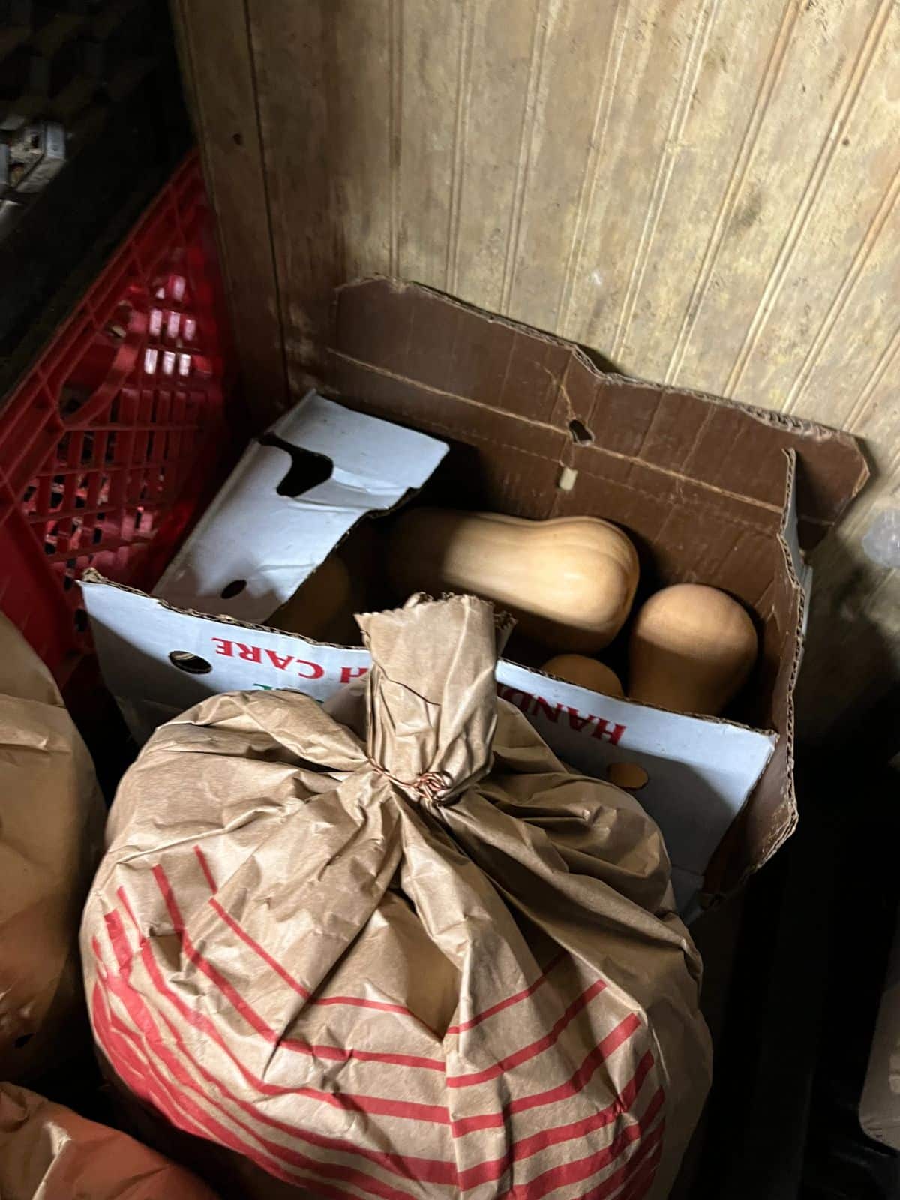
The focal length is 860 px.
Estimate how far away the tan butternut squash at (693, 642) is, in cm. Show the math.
Edge pixels: (693, 584), (693, 716)
True size: about 14.8 cm
Size in the image = 716 - 584 = 132 px
Depth = focal length * true size / size in the image = 860 * 14.8 / 132 = 96.4 cm
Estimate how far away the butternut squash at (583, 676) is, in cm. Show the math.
Edge pixels: (542, 666), (623, 693)
True size: about 9.6 cm
Size in the image = sqrt((623 - 542)^2 + (693 - 666)^2) = 85 px
Depth = focal length * true size / size in the image = 860 * 9.6 / 85 = 97.1 cm
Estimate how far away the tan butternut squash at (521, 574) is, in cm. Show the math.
Edge pixels: (387, 574), (637, 588)
True size: about 29.7 cm
Size in the image = sqrt((637 - 387)^2 + (588 - 574)^2) = 250 px
Depth = focal length * true size / size in the image = 860 * 29.7 / 250 = 102.2 cm
